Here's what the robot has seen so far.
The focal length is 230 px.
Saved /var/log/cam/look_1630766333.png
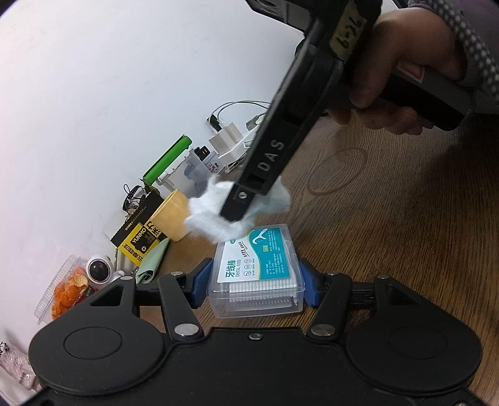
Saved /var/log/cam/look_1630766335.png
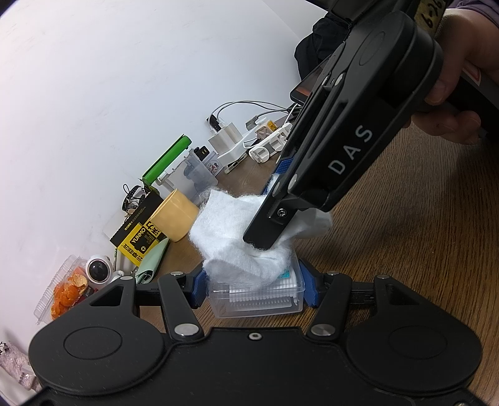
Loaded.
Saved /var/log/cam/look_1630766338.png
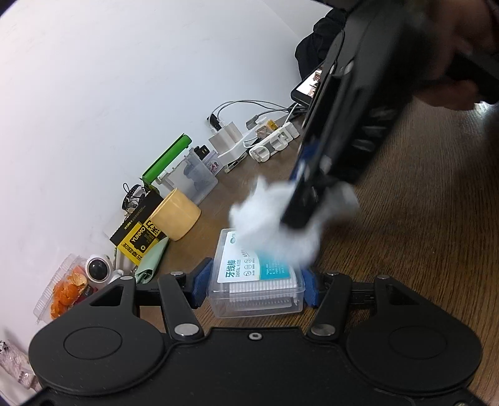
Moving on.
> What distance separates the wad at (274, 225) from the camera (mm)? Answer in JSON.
{"value_mm": 130}
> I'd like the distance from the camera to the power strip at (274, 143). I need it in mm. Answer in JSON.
{"value_mm": 427}
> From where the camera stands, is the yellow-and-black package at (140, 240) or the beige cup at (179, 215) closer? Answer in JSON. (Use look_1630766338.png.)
{"value": "beige cup"}
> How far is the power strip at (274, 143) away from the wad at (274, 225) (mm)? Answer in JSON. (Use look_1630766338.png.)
{"value_mm": 324}
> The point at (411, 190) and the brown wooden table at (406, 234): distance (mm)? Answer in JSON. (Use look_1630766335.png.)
{"value_mm": 42}
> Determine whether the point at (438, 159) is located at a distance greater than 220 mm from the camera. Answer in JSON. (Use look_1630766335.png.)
{"value": false}
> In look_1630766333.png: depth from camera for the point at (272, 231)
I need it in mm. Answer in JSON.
{"value_mm": 173}
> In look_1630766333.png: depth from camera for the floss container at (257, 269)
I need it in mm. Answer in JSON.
{"value_mm": 133}
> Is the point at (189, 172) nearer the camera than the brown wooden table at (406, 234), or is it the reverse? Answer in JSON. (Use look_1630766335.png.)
{"value": "brown wooden table at (406, 234)"}
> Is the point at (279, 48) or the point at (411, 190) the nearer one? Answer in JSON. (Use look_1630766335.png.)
{"value": "point at (411, 190)"}
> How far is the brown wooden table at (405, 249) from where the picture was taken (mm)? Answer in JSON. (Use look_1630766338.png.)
{"value_mm": 119}
